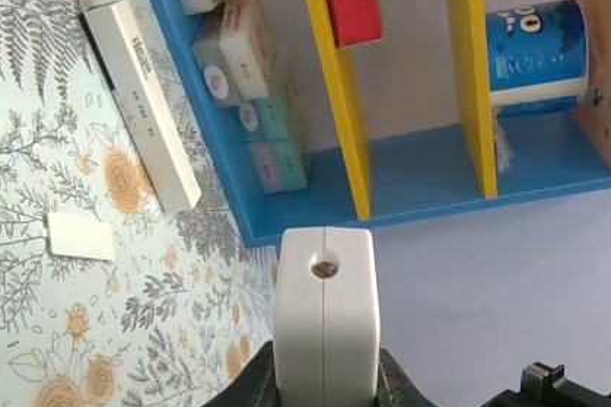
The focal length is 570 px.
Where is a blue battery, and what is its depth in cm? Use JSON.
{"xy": [538, 43], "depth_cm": 54.6}
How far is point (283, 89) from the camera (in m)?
0.640
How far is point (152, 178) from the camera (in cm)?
43.5
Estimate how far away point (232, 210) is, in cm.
61.5
